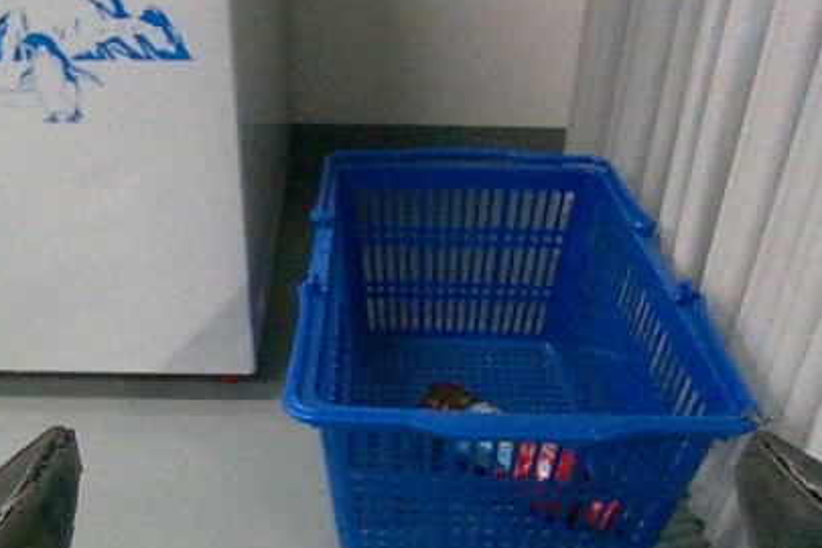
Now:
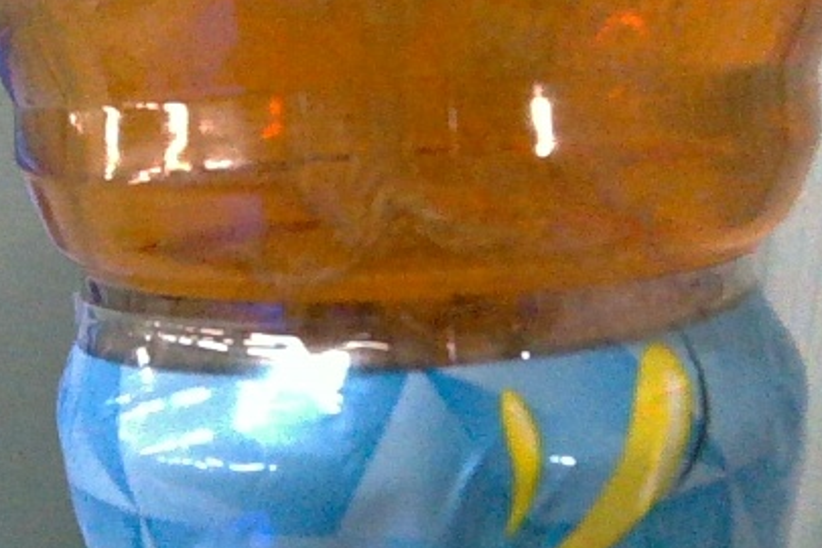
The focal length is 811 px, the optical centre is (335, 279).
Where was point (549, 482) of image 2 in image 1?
moved
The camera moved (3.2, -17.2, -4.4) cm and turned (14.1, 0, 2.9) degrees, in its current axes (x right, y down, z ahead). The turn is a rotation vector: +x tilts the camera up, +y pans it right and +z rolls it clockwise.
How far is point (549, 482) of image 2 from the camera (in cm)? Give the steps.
In image 1: it moved, so can't triangulate
Depth by eye ~ 7.9 cm
